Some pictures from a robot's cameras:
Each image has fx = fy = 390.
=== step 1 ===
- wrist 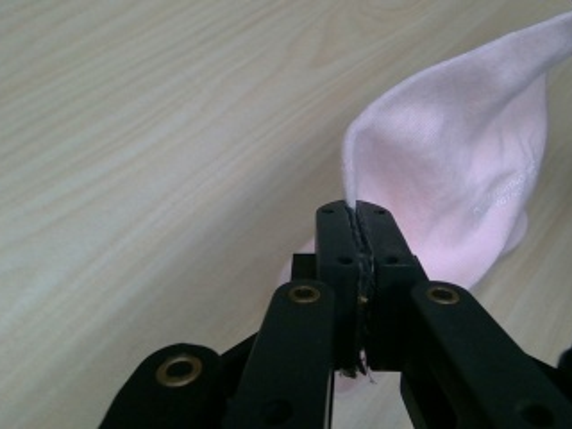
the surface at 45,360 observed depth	6.8 inches
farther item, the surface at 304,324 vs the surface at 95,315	the surface at 95,315
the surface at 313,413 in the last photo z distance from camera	1.9 inches
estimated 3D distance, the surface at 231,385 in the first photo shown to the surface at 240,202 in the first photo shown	6.2 inches
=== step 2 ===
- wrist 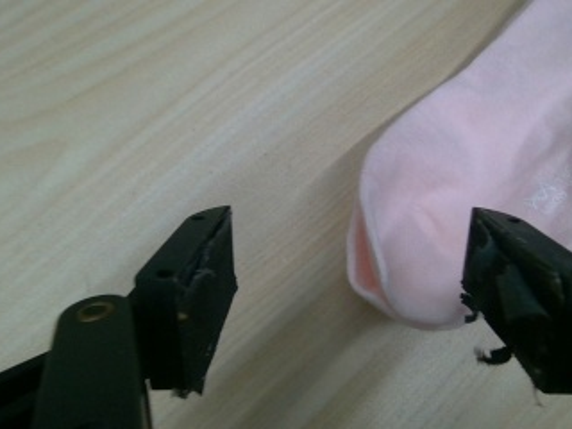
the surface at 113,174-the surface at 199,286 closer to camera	the surface at 199,286
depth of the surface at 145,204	5.7 inches
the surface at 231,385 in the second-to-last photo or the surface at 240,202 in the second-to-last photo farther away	the surface at 240,202 in the second-to-last photo
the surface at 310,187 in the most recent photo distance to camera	5.8 inches
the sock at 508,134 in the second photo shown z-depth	5.8 inches
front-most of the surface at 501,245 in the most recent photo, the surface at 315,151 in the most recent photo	the surface at 501,245 in the most recent photo
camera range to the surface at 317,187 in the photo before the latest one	9.1 inches
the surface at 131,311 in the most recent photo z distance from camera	2.7 inches
